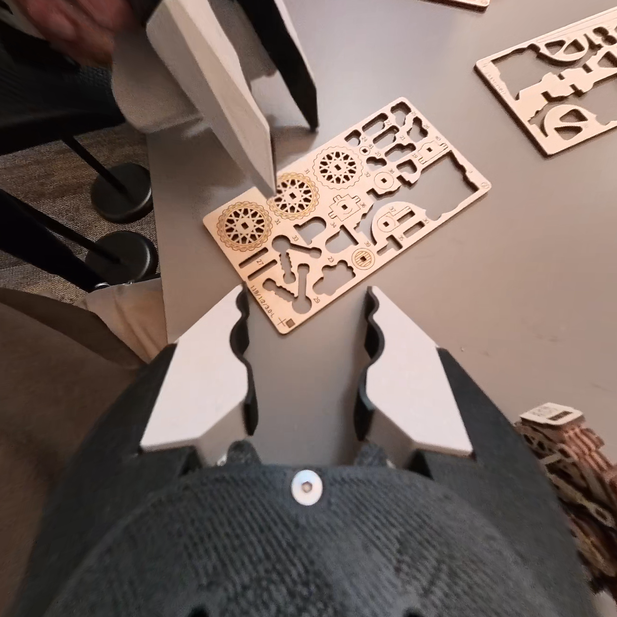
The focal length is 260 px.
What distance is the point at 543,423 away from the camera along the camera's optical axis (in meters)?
0.11

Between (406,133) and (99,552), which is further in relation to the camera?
(406,133)

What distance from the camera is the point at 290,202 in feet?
0.55

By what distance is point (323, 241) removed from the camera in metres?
0.16

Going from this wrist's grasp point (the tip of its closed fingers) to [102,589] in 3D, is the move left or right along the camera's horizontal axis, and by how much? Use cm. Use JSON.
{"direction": "left", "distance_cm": 3.1}

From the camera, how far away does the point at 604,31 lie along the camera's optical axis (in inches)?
7.84

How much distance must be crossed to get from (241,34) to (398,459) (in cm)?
21.2

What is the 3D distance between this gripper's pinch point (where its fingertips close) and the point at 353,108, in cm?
13.7

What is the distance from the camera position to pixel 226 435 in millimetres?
66

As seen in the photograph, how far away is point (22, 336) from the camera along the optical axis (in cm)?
15.1

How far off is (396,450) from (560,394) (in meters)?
0.14

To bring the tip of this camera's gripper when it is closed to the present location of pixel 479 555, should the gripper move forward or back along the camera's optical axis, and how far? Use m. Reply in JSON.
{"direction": "back", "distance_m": 0.111}

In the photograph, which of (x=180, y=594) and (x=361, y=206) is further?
(x=361, y=206)

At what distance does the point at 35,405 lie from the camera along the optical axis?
0.440 feet

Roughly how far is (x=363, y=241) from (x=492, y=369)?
0.340 ft

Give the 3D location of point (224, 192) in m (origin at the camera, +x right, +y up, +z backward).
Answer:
(-0.055, 0.076, -0.170)

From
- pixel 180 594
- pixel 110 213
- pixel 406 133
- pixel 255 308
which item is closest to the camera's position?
pixel 180 594

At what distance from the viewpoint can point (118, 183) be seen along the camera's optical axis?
92.4 centimetres

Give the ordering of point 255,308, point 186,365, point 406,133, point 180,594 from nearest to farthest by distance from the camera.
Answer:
1. point 180,594
2. point 186,365
3. point 255,308
4. point 406,133

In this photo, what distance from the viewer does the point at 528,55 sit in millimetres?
196

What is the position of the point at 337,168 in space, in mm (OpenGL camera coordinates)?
(20, 94, -174)

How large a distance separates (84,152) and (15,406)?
3.284 feet

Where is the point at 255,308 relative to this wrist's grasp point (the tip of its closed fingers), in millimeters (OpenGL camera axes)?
(-31, -14, -1)

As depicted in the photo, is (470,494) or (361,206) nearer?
(470,494)

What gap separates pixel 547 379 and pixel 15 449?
269mm

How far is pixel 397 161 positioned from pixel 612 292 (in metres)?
0.15

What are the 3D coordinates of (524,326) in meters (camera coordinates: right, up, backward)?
(0.126, -0.011, -0.151)
